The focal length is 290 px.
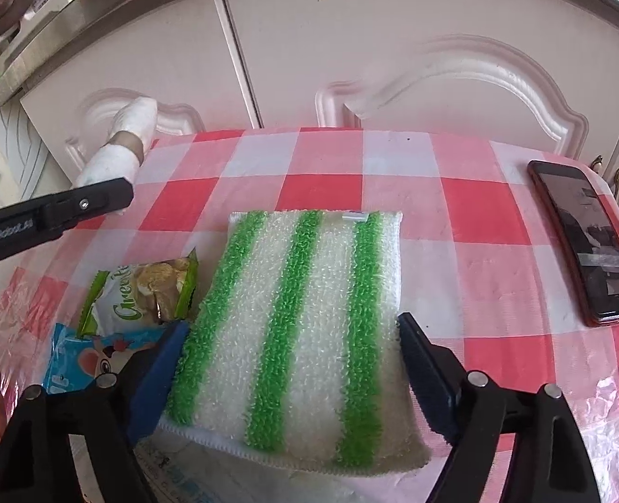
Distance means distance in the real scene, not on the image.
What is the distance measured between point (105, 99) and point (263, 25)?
0.724 ft

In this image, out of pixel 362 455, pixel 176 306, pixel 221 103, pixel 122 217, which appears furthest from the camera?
pixel 221 103

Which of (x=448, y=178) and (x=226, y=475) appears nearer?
(x=226, y=475)

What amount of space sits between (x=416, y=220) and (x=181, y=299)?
0.142 metres

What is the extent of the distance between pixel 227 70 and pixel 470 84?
0.716 feet

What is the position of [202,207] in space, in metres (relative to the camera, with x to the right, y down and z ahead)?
(-0.080, -0.033, 0.205)

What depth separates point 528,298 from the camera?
0.415 ft

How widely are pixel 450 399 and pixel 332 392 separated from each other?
0.043m

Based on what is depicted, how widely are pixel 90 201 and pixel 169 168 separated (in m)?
0.135

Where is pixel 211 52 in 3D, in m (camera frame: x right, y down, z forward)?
(-0.086, -0.180, 0.208)

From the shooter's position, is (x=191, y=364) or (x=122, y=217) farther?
(x=122, y=217)

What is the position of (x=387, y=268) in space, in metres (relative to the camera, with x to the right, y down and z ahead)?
(0.035, 0.008, 0.129)

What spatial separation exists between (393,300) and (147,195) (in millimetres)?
222

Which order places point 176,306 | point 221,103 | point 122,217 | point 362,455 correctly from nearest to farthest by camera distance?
point 362,455 → point 176,306 → point 122,217 → point 221,103

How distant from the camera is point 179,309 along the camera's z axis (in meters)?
0.140

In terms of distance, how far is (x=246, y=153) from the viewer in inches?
9.33

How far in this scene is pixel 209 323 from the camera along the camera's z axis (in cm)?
11.9

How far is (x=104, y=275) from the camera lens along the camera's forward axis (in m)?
0.159

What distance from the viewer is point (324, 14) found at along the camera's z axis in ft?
0.562

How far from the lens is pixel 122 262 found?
0.610ft

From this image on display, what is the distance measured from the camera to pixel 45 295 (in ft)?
0.590

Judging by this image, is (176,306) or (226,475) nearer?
(226,475)

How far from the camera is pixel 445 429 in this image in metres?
0.065
